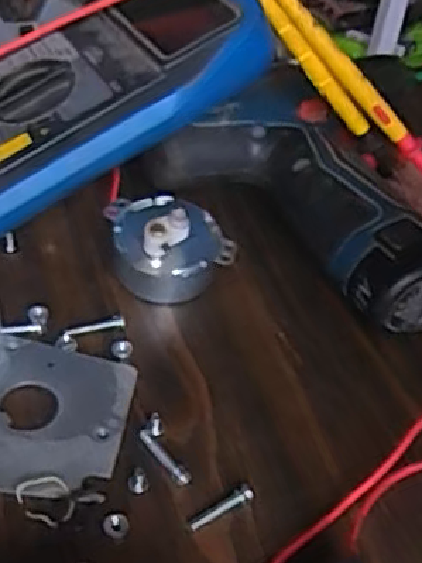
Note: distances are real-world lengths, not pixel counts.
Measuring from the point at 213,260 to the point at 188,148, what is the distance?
68 mm

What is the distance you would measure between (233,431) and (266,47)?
6.82 inches

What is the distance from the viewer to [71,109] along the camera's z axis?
34.9 centimetres

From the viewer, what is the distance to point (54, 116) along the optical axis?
348mm

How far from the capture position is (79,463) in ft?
0.950

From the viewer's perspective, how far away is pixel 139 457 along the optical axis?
0.968 ft

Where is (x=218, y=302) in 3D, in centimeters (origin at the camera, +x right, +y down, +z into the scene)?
(0.3, 1.0, 36.4)

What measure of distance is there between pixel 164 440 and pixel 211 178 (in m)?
0.149

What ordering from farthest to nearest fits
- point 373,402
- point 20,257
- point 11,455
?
point 20,257, point 373,402, point 11,455

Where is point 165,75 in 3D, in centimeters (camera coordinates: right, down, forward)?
(-2.0, -9.2, 34.6)

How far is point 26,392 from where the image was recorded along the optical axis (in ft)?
1.020

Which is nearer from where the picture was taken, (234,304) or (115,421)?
(115,421)

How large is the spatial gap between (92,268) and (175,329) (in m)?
0.052

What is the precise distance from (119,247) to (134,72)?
7.9cm

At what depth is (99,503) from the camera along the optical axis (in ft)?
0.918

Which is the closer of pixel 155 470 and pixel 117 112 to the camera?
pixel 155 470

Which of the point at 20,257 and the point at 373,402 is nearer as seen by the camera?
the point at 373,402

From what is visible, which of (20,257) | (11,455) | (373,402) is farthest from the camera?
(20,257)

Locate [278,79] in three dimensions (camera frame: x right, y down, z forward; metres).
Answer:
(0.036, -0.109, 0.423)

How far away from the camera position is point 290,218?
38.7 centimetres

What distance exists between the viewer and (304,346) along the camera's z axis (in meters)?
0.353

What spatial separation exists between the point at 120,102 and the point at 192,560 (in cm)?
19.1

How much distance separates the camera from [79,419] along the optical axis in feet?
0.996
